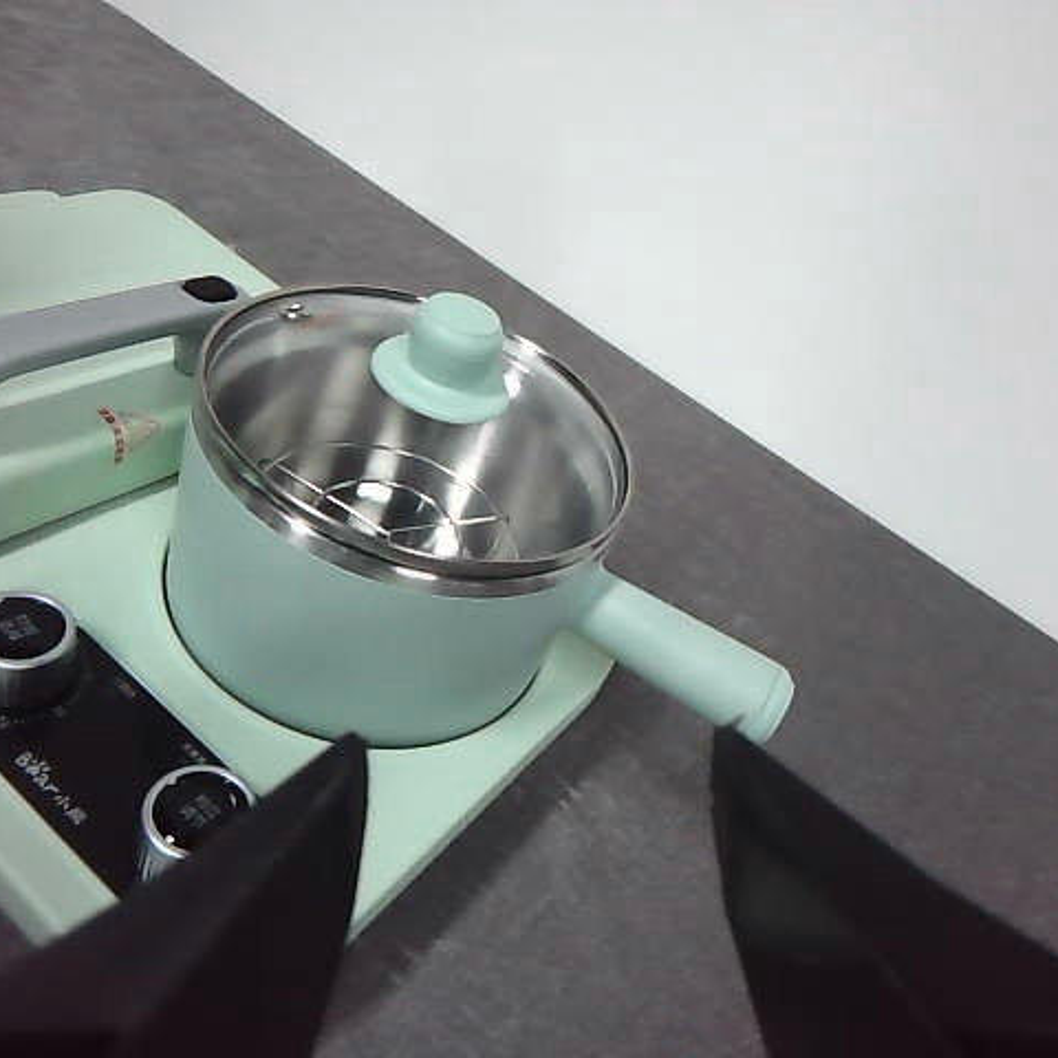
Q1. Real-world size check: is the mint-green knob or the lid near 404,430 larger?
A1. lid

Q2. The lid near 404,430 needs to end up where the mint-green knob near 439,369 is; how far left/right, up/down and forward/back should it go by the camera's axes? Give it in inches. Positive means right and up and forward.
A2. [0.8, 0.6, -2.6]

